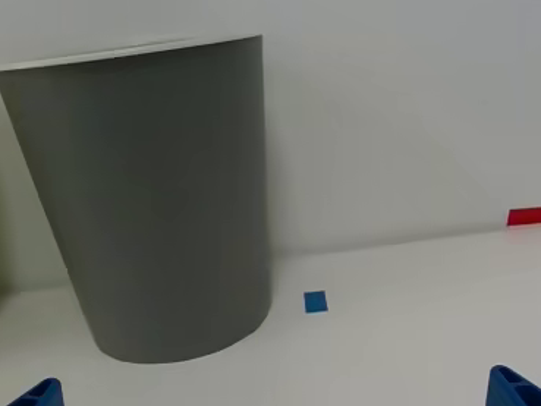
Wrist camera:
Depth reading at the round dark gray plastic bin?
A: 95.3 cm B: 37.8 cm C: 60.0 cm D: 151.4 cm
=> B: 37.8 cm
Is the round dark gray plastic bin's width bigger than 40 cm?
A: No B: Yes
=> A: No
